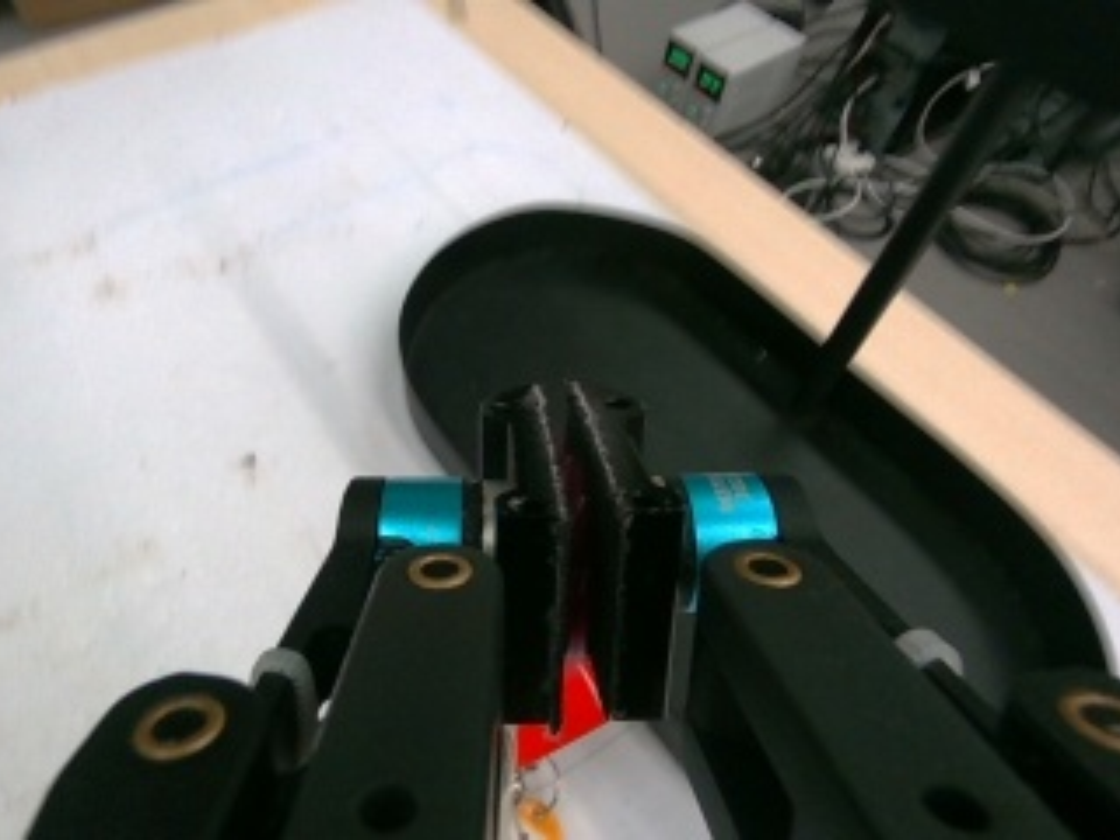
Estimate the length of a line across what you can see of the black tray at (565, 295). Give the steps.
Real span ≈ 27.0 cm
Edge pixels: (411, 287), (1061, 566)
Span in pixels = √((1061 - 411)² + (566 - 287)²) = 707 px
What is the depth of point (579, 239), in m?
0.368
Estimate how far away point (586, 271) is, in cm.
37.3
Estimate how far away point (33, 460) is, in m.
0.313
